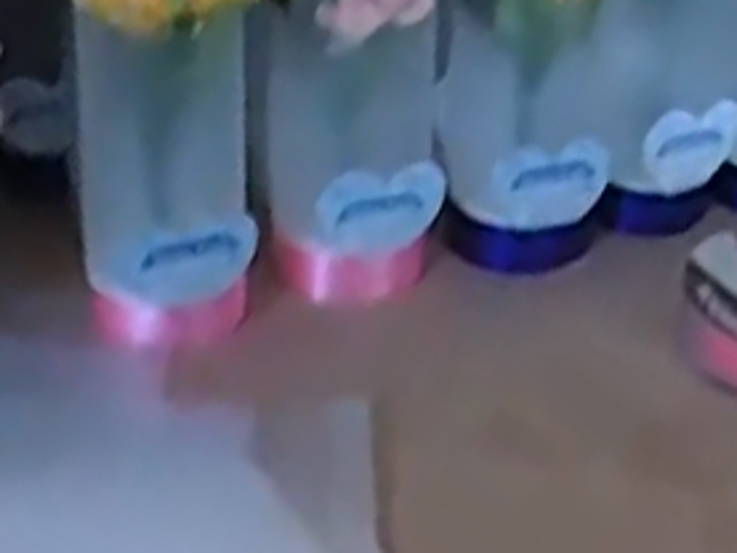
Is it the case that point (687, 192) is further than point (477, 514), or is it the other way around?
point (687, 192)

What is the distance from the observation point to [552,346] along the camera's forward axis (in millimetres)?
514

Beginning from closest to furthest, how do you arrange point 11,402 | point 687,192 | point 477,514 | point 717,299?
1. point 477,514
2. point 11,402
3. point 717,299
4. point 687,192

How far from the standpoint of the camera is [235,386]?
1.593 ft

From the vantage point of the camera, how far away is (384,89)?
530 mm

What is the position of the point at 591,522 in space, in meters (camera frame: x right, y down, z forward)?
(0.060, 0.066, 0.437)

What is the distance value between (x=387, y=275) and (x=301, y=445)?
10.8cm

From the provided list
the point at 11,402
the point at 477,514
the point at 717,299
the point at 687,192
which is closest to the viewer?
the point at 477,514

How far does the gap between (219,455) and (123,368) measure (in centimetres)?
5.5

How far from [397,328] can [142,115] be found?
0.346 feet

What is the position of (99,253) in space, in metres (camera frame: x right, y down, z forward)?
(-0.085, -0.007, 0.509)

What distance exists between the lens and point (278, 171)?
1.730ft

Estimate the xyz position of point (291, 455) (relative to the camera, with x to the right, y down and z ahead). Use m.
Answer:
(-0.022, 0.050, 0.455)

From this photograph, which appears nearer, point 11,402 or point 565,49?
point 11,402

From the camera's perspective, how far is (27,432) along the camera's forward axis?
0.469 meters

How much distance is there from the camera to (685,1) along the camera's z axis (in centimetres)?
58.3

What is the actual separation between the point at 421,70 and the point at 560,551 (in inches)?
7.27

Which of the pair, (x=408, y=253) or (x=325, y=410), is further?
(x=408, y=253)

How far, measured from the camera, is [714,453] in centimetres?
47.3

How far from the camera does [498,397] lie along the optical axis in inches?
18.84

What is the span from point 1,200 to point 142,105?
118 millimetres

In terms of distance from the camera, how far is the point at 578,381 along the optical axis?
1.628 ft

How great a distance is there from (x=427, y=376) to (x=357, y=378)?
0.068ft
